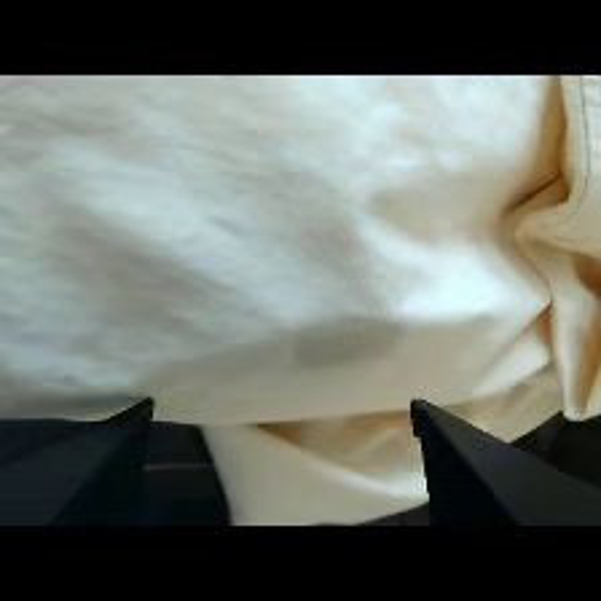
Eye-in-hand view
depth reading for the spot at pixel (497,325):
0.210 m
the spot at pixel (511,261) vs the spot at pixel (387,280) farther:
the spot at pixel (511,261)
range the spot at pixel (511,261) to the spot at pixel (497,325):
0.025 m
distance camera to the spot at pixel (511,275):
0.216 m
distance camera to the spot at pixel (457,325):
0.199 m
